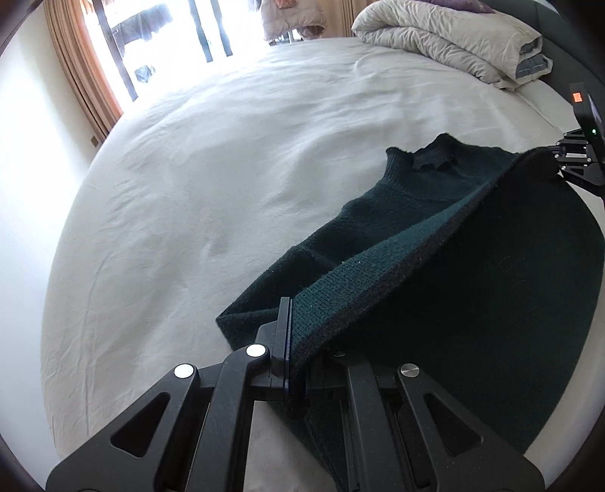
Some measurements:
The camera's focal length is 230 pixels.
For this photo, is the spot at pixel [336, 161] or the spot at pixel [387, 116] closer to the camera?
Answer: The spot at pixel [336, 161]
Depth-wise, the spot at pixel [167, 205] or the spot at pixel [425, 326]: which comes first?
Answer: The spot at pixel [425, 326]
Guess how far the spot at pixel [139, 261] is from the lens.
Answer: About 0.180 m
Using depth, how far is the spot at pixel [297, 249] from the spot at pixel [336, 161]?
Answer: About 0.116 m
